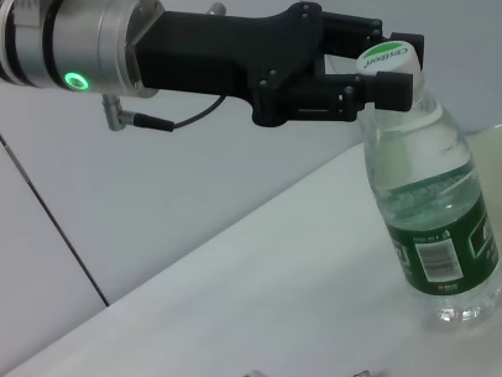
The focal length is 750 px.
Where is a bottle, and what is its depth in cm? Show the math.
Position in the image: (418, 157)
Edges: (376, 199), (473, 167)
Apparent size = sqrt((473 - 376)**2 + (199 - 167)**2) = 102 px
True size ~ 6.2 cm
Depth = focal length * true size / apparent size = 750 * 6.2 / 102 = 45.6 cm
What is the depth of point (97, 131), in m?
0.86
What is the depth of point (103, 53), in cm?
40.6
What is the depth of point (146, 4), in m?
0.41
